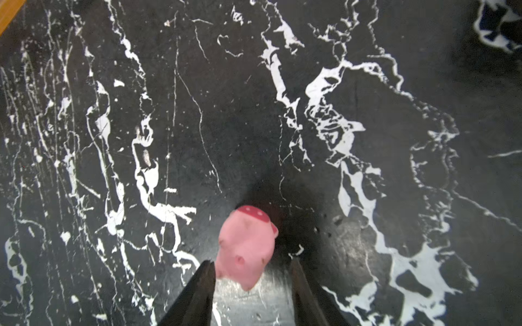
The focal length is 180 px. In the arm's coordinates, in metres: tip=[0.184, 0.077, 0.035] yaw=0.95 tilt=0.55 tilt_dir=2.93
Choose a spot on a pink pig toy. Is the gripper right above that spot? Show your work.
Pink pig toy: pixel (245, 247)
Going straight down, the gripper lands at: (254, 269)
Offset right in the image ≈ -0.004 m
Offset up in the image ≈ 0.011 m
Image right, in the arm's axes = (cos(yaw), sin(yaw)) = (cos(0.95), sin(0.95)) = (0.582, 0.813)
Image up, in the arm's axes = (-sin(yaw), cos(yaw)) = (-0.813, 0.582)
Move = offset right · image right + offset up · image up = -0.004 · (0.582, 0.813) + 0.011 · (-0.813, 0.582) = (-0.011, 0.003) m
Goal = tip + move = (0.184, 0.077) + (-0.011, 0.003) = (0.173, 0.080) m
Length of the move = √((-0.011)² + 0.003²) = 0.011 m
Lined up (within 0.02 m)? 0.011 < 0.02, so yes
